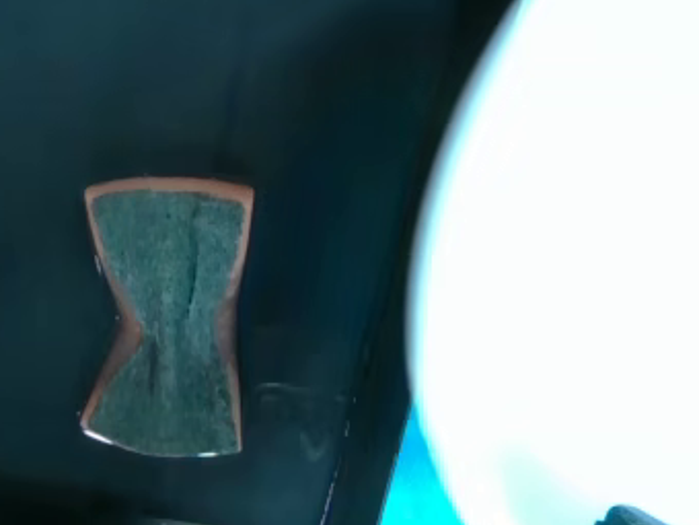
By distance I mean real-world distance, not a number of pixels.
Quick check: how far is point (83,176) from point (434,31)?
=> The distance is about 0.130 metres.
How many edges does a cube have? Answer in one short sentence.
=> A cube has 12 edges.
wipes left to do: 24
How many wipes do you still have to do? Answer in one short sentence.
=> I have 24 wipes left to do.
So how far is the sponge at pixel (169,318) from point (369,99)?
=> Roughly 0.102 metres in a straight line.
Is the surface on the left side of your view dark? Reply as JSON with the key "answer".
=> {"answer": "yes"}
How far away from the viewer does the sponge at pixel (169,318) sit?
=> It's about 0.211 metres away.
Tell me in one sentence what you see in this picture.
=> An hourglass-shaped item with a grey-green face and a brownish-orange edge lies on a dark surface, with a large, blurry, bright white shape on the right.
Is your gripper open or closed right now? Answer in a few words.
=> Can't tell from this view
